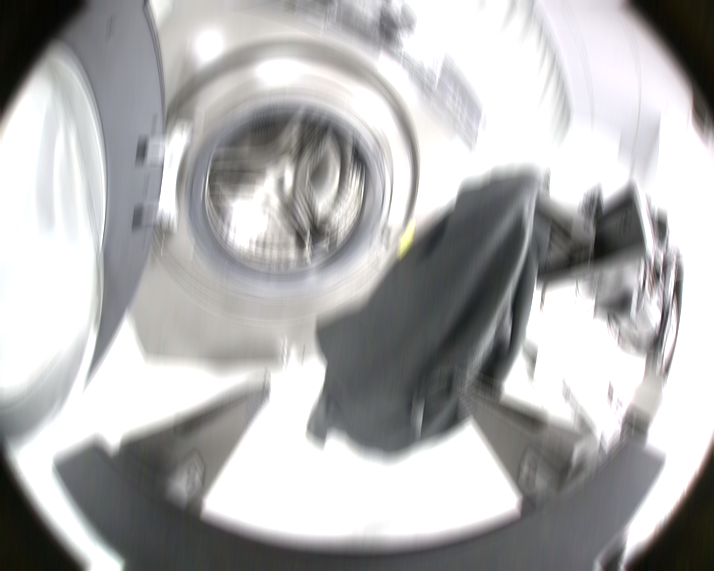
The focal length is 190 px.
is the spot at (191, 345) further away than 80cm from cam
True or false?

False.

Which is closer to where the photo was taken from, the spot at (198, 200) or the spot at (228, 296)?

spot at (198, 200)

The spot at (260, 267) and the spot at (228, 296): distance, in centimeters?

9.0

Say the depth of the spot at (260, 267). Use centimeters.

38.3

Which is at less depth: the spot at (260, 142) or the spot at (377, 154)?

spot at (377, 154)

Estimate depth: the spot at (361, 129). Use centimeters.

24.5

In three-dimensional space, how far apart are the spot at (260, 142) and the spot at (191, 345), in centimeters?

52.7

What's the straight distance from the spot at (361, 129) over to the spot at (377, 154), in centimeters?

4.7

